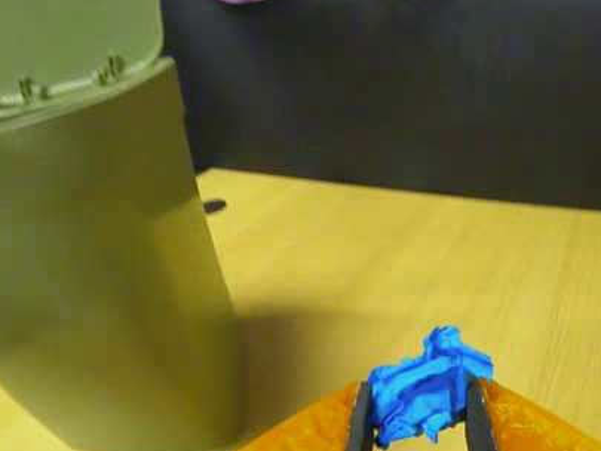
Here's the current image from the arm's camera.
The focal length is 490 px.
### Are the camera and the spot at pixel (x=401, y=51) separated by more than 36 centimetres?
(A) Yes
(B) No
A

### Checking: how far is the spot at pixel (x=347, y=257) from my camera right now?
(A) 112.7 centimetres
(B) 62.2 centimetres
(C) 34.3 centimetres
B

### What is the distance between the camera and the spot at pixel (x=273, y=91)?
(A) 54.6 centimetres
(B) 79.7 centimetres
B

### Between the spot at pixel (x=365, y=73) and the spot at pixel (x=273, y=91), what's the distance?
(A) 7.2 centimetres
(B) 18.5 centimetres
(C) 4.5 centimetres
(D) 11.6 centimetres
B

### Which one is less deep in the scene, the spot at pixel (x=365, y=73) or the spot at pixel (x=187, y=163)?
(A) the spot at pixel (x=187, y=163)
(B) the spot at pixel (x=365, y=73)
A

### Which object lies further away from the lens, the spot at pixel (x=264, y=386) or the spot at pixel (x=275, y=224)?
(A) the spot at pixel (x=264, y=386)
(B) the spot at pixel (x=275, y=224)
B

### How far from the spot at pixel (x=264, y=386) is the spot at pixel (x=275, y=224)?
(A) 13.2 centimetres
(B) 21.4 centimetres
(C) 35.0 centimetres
C

